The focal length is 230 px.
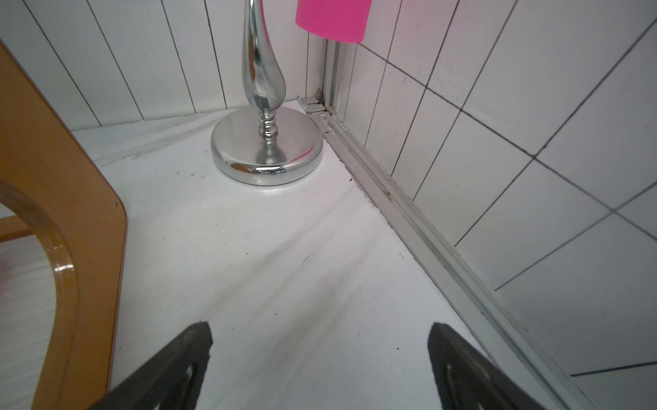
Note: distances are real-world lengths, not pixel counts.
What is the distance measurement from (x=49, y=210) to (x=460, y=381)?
0.223 m

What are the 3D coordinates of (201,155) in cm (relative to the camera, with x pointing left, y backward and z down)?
(16.0, -30.6, -6.1)

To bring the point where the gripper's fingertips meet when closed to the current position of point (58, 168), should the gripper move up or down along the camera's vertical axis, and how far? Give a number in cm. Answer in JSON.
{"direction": "up", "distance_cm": 7.3}

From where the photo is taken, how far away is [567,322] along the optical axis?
7.91 inches

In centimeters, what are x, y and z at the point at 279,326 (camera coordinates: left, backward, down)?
(3.2, -17.8, 8.8)

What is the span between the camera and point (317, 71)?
17.18 inches

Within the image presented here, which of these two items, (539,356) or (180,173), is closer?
(539,356)

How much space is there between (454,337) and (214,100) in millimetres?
427

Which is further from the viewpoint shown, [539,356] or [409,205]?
[409,205]

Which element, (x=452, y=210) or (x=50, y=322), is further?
(x=452, y=210)

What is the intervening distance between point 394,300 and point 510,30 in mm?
240

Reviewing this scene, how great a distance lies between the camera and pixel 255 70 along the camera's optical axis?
0.799 feet

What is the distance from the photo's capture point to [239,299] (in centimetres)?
18.8

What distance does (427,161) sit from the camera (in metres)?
0.300

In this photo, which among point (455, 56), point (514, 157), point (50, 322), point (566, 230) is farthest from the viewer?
point (455, 56)

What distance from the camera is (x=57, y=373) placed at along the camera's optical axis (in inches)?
4.80

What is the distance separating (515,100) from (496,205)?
93 millimetres

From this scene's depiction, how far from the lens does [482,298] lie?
220mm

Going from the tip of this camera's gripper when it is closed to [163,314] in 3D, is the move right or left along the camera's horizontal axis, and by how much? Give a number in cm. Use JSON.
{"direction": "left", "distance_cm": 12.0}

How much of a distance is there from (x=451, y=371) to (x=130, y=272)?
0.236 meters

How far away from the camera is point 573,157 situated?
0.587ft

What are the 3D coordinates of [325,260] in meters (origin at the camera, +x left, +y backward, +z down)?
(-0.004, -0.223, 0.050)

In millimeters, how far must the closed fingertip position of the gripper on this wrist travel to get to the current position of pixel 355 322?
106

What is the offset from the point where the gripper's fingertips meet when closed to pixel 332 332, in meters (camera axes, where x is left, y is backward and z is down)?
(-0.008, -0.087, 0.043)

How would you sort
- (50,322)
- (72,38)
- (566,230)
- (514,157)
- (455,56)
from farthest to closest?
(72,38) → (455,56) → (514,157) → (566,230) → (50,322)

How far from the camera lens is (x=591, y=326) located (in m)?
0.188

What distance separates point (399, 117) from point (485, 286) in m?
0.222
